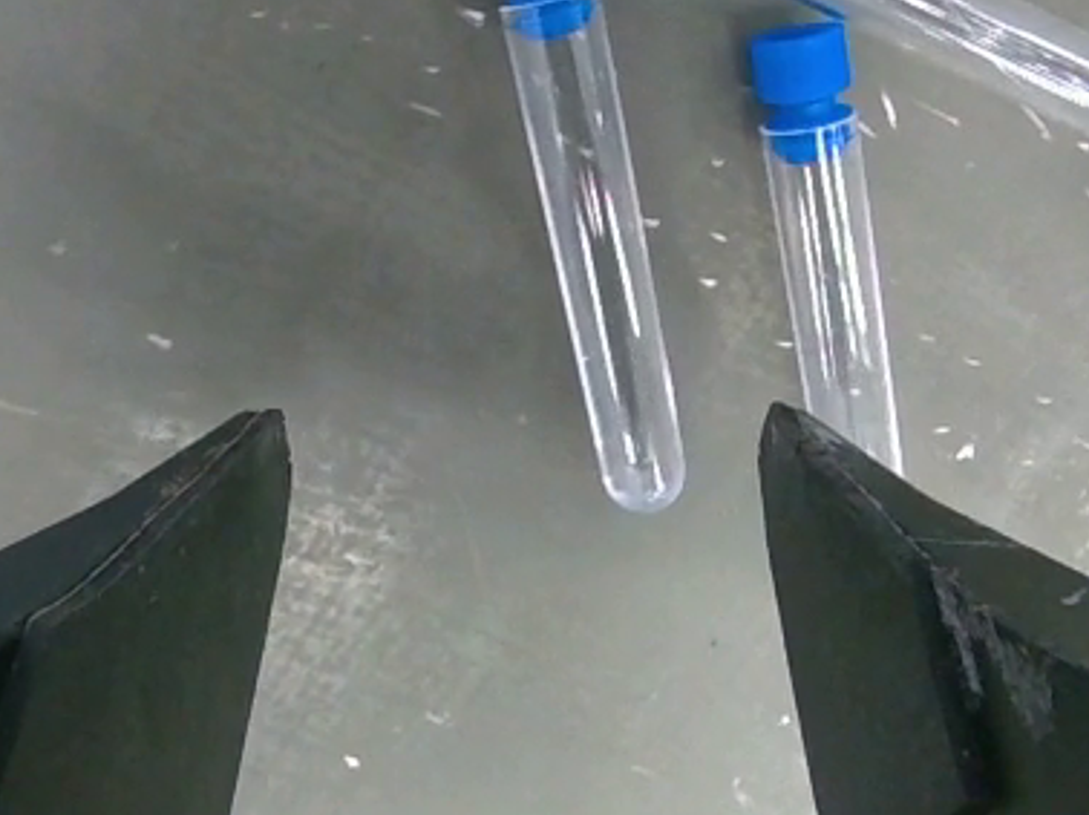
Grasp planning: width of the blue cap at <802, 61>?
1.1 centimeters

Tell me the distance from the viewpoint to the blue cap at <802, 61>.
14.7 centimeters

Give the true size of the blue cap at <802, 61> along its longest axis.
1.8 centimeters

